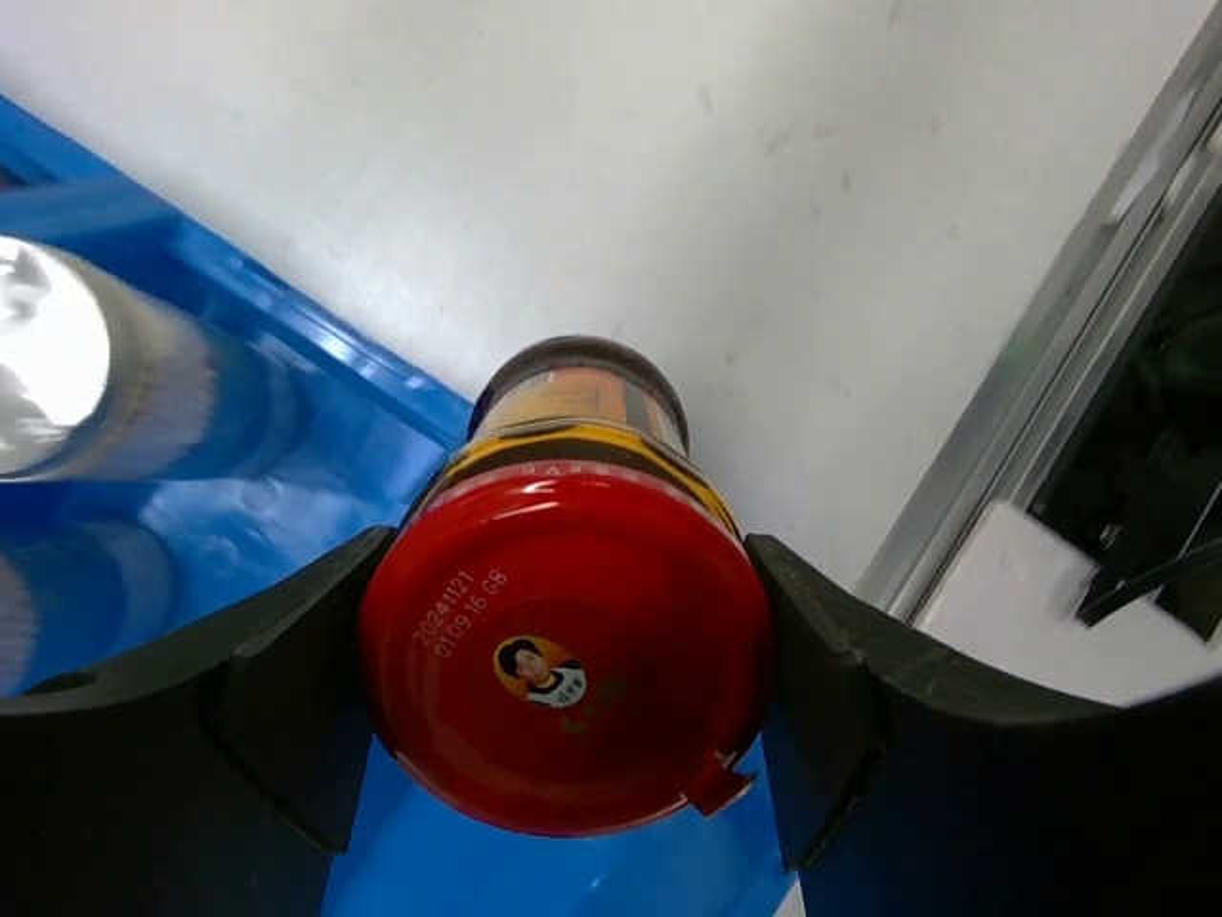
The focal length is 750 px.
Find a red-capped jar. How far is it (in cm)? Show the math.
Location: (566, 621)
Edge pixels: (361, 624), (745, 556)
Size in pixels = √((745 - 361)² + (624 - 556)²) = 390 px
True size ≈ 6.0 cm
Distance = focal length × true size / size in pixels = 750 × 6.0 / 390 = 11.5 cm
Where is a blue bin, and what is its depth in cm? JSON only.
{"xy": [413, 860], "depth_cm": 32.2}
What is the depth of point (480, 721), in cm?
12.0
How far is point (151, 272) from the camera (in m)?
0.27
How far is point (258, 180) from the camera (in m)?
0.32
